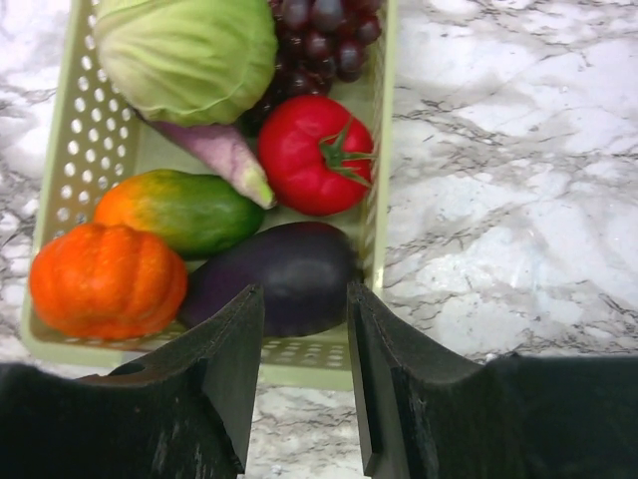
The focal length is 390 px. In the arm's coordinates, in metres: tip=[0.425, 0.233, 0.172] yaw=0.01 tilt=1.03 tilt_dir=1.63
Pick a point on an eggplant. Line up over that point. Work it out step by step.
Eggplant: pixel (304, 263)
Where the gripper would land: (323, 298)
Offset right in the picture ~ -0.011 m
Offset up in the picture ~ 0.020 m
Picture right, in the arm's axes = (cos(yaw), sin(yaw)) = (cos(0.01), sin(0.01)) = (1.000, 0.010)
Picture up, in the arm's axes = (-sin(yaw), cos(yaw)) = (-0.010, 1.000)
Move = offset right * picture right + offset up * picture up = -0.011 * (1.000, 0.010) + 0.020 * (-0.010, 1.000) = (-0.011, 0.020) m
Goal = tip + move = (0.425, 0.233) + (-0.011, 0.020) = (0.414, 0.253) m
Length of the move = sqrt((-0.011)**2 + 0.020**2) = 0.023 m
Lined up before the move (within 0.02 m)? 0.023 >= 0.02, so no
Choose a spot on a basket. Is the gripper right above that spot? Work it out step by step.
Basket: pixel (101, 145)
Where the gripper would land: (323, 298)
Offset right in the picture ~ -0.162 m
Offset up in the picture ~ 0.112 m
Picture right, in the arm's axes = (cos(yaw), sin(yaw)) = (cos(0.01), sin(0.01)) = (1.000, 0.010)
Picture up, in the arm's axes = (-sin(yaw), cos(yaw)) = (-0.010, 1.000)
Move = offset right * picture right + offset up * picture up = -0.162 * (1.000, 0.010) + 0.112 * (-0.010, 1.000) = (-0.163, 0.110) m
Goal = tip + move = (0.425, 0.233) + (-0.163, 0.110) = (0.262, 0.343) m
Length of the move = sqrt((-0.163)**2 + 0.110**2) = 0.197 m
Lined up (within 0.02 m)? 0.197 >= 0.02, so no
